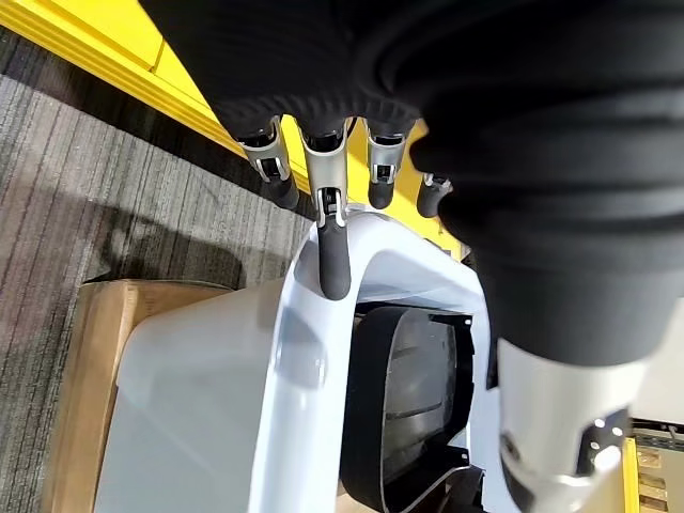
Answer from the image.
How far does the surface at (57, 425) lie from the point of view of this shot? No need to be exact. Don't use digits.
Four hundred one millimetres
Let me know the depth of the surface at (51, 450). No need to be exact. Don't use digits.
Four hundred three millimetres
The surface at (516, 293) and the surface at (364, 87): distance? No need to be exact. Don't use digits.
Fifty millimetres
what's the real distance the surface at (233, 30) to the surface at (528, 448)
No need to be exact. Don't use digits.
One hundred three millimetres
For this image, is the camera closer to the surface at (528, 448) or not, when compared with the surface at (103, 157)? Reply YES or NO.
YES
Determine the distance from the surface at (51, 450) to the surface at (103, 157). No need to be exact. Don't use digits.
Three hundred eighty-five millimetres
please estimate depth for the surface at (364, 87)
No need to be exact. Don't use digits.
Sixty-seven millimetres
